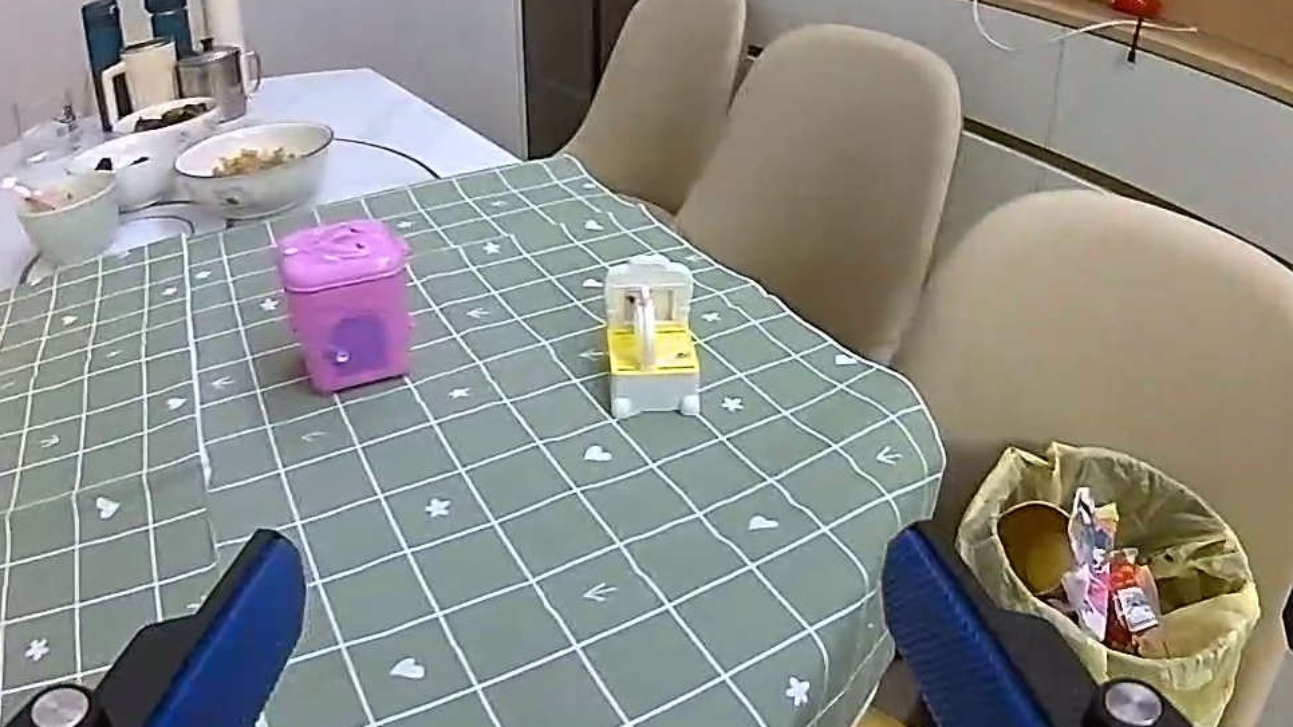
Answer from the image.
* **object length the white-and-yellow toy located at (x=646, y=291):** 10 centimeters
* **the pink toy bin located at (x=347, y=303) width estimate:** 8 centimeters
* **the white-and-yellow toy located at (x=646, y=291) width:** 5 centimeters
* **straight-line distance the pink toy bin located at (x=347, y=303) to the white-and-yellow toy located at (x=646, y=291):** 19 centimeters
